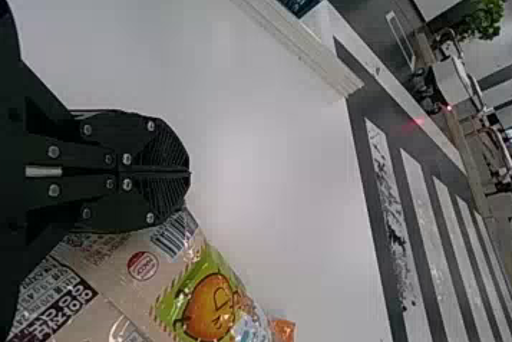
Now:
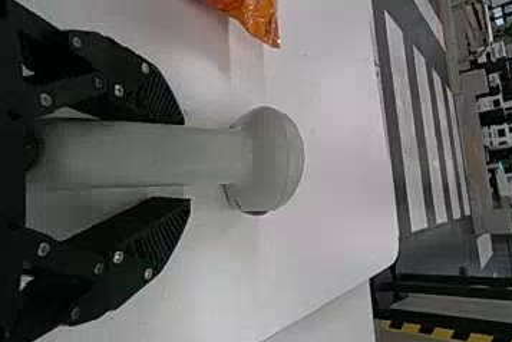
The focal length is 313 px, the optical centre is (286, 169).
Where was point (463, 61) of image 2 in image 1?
[487, 184]
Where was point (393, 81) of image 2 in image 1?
[417, 216]
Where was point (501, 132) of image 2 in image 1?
out of view
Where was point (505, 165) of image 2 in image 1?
out of view
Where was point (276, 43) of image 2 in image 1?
out of view
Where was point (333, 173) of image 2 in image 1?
out of view
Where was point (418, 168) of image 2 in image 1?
[458, 313]
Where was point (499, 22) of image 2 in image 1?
out of view
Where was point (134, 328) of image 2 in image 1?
out of view
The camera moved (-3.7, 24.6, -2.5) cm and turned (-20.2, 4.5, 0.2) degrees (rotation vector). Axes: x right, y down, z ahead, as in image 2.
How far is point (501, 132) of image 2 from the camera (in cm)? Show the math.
Same point in image 1: out of view, so can't triangulate
Depth ~ 772.6 cm
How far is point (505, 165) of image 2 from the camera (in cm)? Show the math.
Same point in image 1: out of view, so can't triangulate
Depth ~ 785.0 cm
